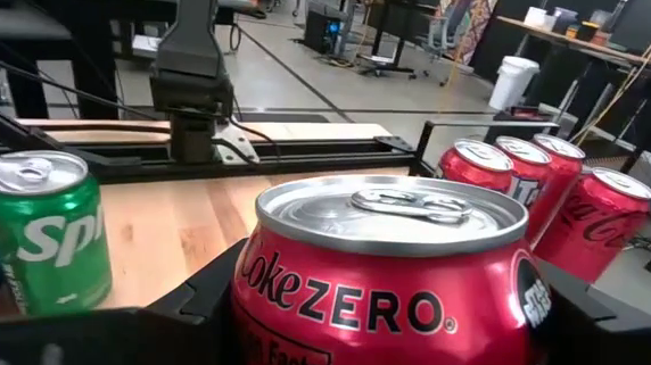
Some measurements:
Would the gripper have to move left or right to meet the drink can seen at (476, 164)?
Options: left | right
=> right
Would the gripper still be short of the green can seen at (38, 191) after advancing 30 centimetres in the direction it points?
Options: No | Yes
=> No
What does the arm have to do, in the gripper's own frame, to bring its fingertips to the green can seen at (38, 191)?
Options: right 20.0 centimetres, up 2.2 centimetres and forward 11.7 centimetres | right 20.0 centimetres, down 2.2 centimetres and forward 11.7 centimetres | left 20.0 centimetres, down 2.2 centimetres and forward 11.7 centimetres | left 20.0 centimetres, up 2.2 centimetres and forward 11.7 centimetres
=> left 20.0 centimetres, down 2.2 centimetres and forward 11.7 centimetres
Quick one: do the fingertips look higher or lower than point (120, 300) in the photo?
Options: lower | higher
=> higher
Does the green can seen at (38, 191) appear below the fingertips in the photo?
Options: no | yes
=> no
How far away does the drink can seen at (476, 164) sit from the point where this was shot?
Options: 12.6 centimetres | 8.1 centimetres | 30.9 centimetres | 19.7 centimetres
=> 30.9 centimetres
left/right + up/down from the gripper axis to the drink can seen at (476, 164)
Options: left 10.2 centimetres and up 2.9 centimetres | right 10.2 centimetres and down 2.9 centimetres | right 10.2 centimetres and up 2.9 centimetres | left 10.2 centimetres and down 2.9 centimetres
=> right 10.2 centimetres and down 2.9 centimetres
